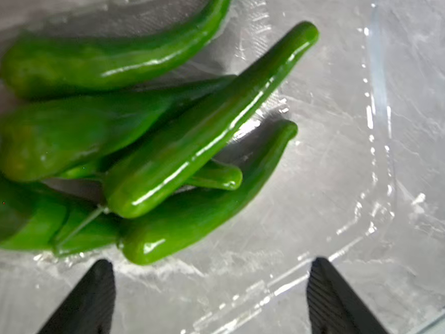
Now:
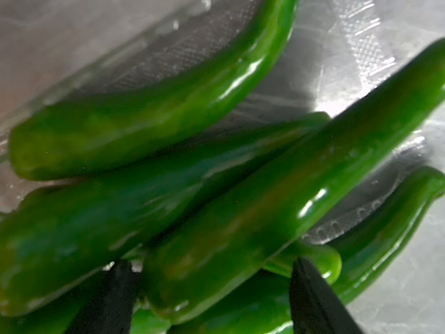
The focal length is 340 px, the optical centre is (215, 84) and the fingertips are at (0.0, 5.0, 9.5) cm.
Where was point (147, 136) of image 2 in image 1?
[130, 69]
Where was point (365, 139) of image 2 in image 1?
[263, 78]
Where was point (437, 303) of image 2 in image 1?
[282, 234]
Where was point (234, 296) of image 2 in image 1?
[169, 202]
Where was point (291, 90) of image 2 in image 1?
[213, 61]
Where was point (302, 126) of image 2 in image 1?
[220, 82]
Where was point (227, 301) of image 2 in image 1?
[165, 205]
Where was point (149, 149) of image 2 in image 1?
[124, 81]
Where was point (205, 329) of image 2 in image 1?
[146, 229]
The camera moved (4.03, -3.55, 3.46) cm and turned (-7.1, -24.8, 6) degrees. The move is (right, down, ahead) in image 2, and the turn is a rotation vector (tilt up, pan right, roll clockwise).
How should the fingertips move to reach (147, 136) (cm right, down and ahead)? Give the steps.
In image 1: (130, 69)
Lens distortion: small
With the camera's turn undone = (130, 69) rotated by (7.1, 24.8, -6) degrees = (276, 27)
Disparity in x = 276 - 147 = 129 px
Pixels from centre = 276 - 215 = 61 px
Depth = (focal length * move right - pixels from centre * move ahead) / disparity = (340 * 4.03 - 61 * 3.46) / 129 = (1370.2 - 211.06) / 129 = 1159.14 / 129 = 9.0 cm
Right of the camera = (x - centre x) * depth / focal length = (147 - 215) * 9.0 / 340 = -1.8 cm
Down from the camera = (y - centre y) * depth / focal length = (136 - 84) * 9.0 / 340 = 1.4 cm
Offset = (right, down, depth) - fingertips = (-1.8, 1.4, 9.0) - (0.0, 5.0, 9.5) = (-1.8, -3.6, -0.5) cm
Between the fingers? no
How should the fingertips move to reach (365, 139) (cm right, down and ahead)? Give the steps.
In image 1: (263, 78)
Lens distortion: small
With the camera's turn undone = (263, 78) rotated by (7.1, 24.8, -6) degrees = (432, 15)
Disparity in y = 15 - 139 = -124 px
Pixels from centre = 15 - 84 = -69 px
Depth = (focal length * move down - pixels from centre * move ahead) / disparity = (340 * (-3.55) - (-69) * 3.46) / (-124) = (-1207 - (-238.74)) / (-124) = -968.26 / (-124) = 7.8 cm
Right of the camera = (x - centre x) * depth / focal length = (365 - 215) * 7.8 / 340 = 3.4 cm
Down from the camera = (y - centre y) * depth / focal length = (139 - 84) * 7.8 / 340 = 1.3 cm
Offset = (right, down, depth) - fingertips = (3.4, 1.3, 7.8) - (0.0, 5.0, 9.5) = (3.4, -3.7, -1.7) cm
Between the fingers? no
